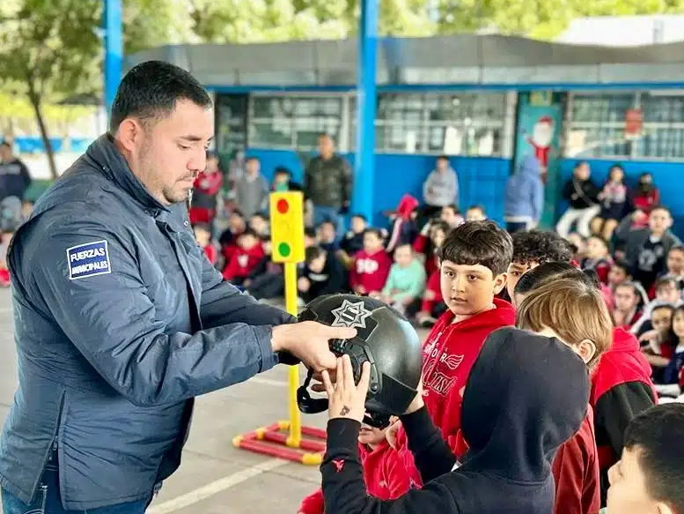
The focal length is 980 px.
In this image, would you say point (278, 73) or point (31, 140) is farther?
point (31, 140)

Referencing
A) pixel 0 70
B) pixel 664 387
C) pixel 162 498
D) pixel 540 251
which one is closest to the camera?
pixel 540 251

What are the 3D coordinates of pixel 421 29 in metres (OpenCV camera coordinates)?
(2.80, -8.00, 35.05)

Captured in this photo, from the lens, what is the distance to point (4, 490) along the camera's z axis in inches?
106

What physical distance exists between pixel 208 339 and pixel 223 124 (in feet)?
58.5

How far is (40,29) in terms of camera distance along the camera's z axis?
23718 millimetres

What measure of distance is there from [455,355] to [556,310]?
1.81 ft

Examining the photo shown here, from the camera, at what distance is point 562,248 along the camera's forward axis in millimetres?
4550

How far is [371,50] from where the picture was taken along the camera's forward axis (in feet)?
47.8

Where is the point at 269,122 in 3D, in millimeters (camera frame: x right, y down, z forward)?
(-1417, -2615, 19372)

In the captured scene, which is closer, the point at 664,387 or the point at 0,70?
the point at 664,387

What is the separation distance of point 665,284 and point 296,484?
4.12m

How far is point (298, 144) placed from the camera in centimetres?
1902

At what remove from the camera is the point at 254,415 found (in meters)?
7.68

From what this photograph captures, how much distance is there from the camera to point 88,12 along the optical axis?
23.9 metres

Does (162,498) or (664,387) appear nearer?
(162,498)

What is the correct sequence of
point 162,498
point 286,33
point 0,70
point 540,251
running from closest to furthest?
point 540,251 < point 162,498 < point 0,70 < point 286,33

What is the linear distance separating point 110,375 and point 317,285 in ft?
32.5

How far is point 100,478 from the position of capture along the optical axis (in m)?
2.58

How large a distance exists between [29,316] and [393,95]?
616 inches

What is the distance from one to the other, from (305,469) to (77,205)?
4123mm

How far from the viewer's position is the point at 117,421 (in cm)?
261

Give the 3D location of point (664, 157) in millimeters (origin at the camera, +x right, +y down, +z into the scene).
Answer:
(4972, -1527, 15241)
